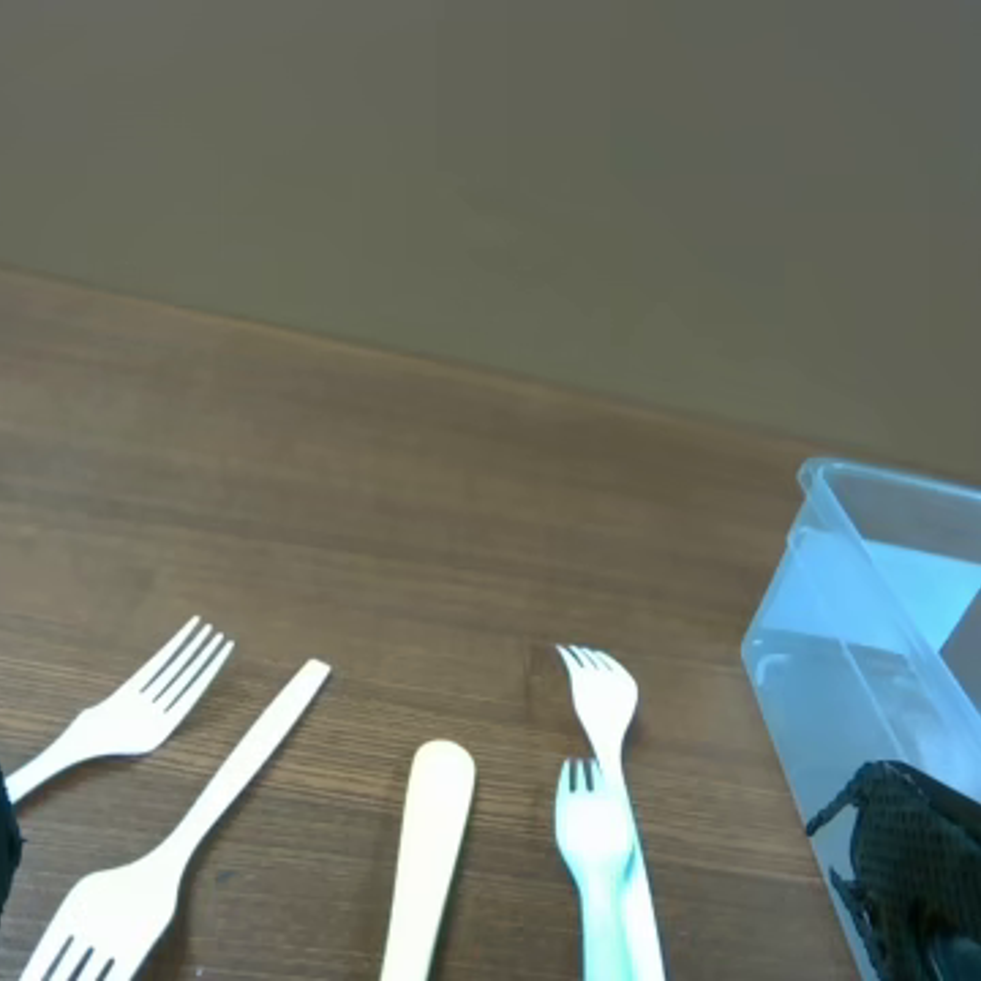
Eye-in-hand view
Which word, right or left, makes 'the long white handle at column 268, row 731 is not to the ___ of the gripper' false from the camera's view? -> Left
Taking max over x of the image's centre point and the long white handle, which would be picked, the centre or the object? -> The centre
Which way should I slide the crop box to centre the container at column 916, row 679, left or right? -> Right
